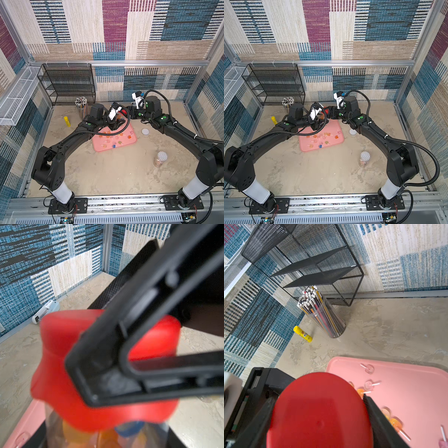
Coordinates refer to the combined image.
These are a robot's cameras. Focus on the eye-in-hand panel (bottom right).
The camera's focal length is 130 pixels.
Depth-wise, along the approach, the pencil cup near column 324, row 315 lies in front of the fingers by 13.2in.
With the gripper as reference, the pencil cup near column 324, row 315 sits to the right.
